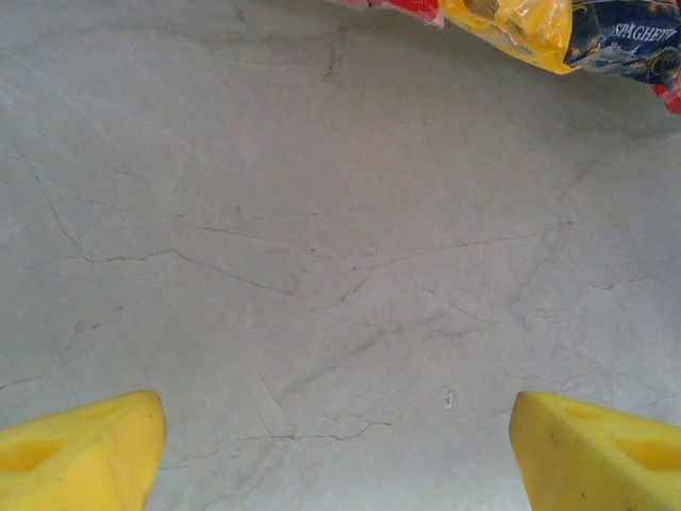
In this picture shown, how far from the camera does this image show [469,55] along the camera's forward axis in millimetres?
294

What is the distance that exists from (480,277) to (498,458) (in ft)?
0.336

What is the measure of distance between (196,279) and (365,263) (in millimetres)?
88

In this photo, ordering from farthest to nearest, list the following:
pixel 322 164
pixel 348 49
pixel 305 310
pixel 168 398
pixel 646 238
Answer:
1. pixel 646 238
2. pixel 348 49
3. pixel 322 164
4. pixel 305 310
5. pixel 168 398

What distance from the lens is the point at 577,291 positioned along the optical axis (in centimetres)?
28.1

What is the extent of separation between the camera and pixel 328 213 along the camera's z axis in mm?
227

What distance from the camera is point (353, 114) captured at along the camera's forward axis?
24.7 centimetres

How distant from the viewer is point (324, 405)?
203 mm

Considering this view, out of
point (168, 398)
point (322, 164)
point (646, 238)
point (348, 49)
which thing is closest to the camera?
point (168, 398)

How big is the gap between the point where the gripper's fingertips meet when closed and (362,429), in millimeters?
125

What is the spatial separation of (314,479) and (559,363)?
170 mm

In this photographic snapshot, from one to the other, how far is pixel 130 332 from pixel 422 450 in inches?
6.10

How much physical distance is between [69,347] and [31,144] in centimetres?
9.1

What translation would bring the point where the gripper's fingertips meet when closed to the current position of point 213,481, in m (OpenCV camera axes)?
(-0.053, 0.062, 0.086)

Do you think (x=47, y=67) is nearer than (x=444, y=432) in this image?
Yes

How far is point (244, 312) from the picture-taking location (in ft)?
0.653

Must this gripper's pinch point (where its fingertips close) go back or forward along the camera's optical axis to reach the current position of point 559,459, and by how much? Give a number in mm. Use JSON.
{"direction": "back", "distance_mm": 18}

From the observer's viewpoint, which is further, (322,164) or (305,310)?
(322,164)

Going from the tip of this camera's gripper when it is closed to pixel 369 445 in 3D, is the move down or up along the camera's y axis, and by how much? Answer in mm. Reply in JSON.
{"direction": "down", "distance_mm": 58}

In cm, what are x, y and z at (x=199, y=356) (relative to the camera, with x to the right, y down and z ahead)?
(-6.1, 4.5, 18.8)

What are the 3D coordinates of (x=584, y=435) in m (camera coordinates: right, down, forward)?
(0.042, 0.030, 0.069)

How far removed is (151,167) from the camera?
7.81 inches

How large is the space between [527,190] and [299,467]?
226mm

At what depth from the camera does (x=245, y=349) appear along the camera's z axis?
0.641 ft

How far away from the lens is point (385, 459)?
0.682ft

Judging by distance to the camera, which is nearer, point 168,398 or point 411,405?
point 168,398

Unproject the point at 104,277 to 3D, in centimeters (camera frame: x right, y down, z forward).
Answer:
(-10.0, 0.9, 18.1)
